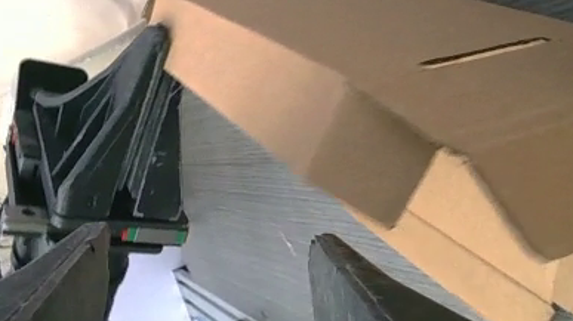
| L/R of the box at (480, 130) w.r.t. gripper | right |
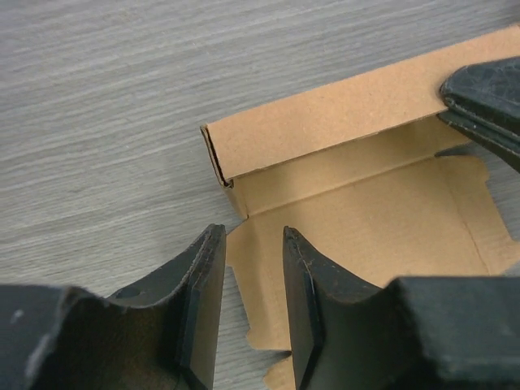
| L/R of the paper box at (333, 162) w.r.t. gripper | right |
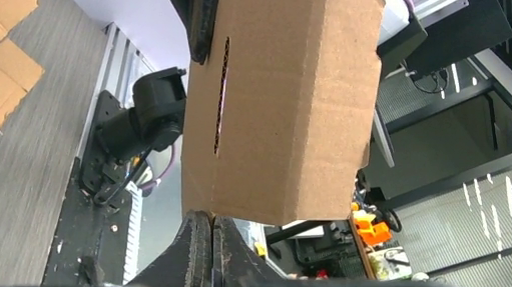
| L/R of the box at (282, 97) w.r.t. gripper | right |
